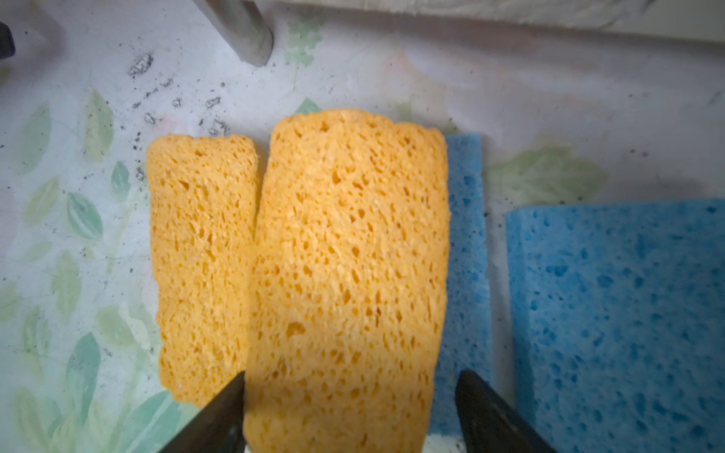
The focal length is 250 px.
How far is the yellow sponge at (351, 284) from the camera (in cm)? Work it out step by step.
Actual size ≈ 6.3 cm
Edge pixels: (254, 277), (445, 291)
Size in the image = sqrt((445 - 254)^2 + (291 - 277)^2) = 192 px
Depth = focal length * actual size / size in the image = 250 * 6.3 / 192 = 8.2 cm
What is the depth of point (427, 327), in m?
0.08
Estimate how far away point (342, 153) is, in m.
0.09
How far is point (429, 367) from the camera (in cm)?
7.8
